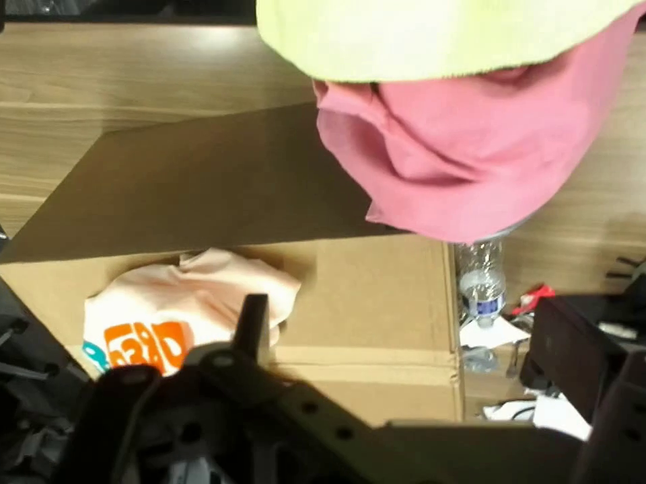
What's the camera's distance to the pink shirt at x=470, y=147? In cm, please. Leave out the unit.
22.6
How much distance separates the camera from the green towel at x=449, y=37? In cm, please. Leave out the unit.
19.8
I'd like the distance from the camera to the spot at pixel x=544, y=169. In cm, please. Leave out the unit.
24.0
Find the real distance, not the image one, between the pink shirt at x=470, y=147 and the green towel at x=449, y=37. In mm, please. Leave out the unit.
51
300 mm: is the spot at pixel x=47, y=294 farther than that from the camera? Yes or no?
yes
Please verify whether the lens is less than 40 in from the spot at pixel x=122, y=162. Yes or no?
yes
